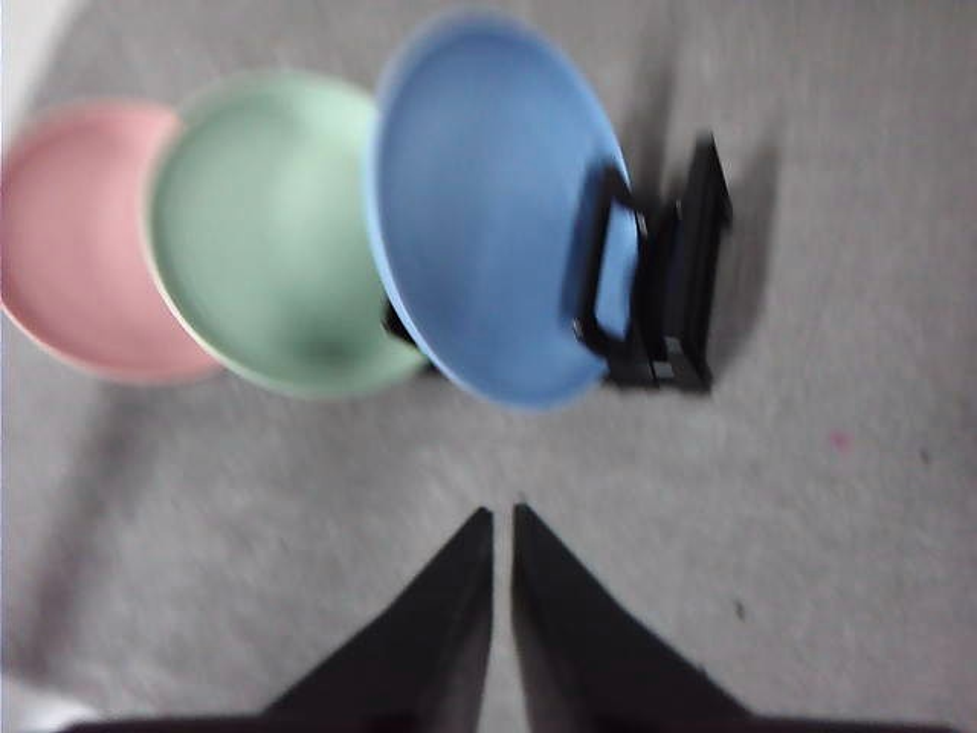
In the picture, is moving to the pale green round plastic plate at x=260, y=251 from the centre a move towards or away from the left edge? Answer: towards
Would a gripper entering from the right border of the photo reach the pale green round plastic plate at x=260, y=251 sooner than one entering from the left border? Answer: no
